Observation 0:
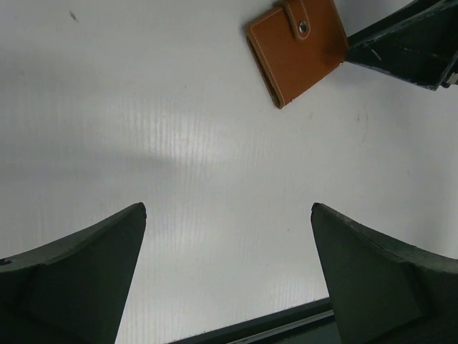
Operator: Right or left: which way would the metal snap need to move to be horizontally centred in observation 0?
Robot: left
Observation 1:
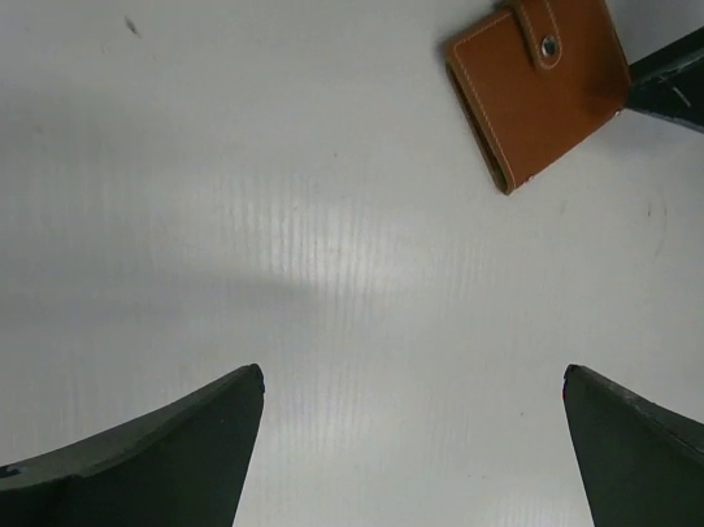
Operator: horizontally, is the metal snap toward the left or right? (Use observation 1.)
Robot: right
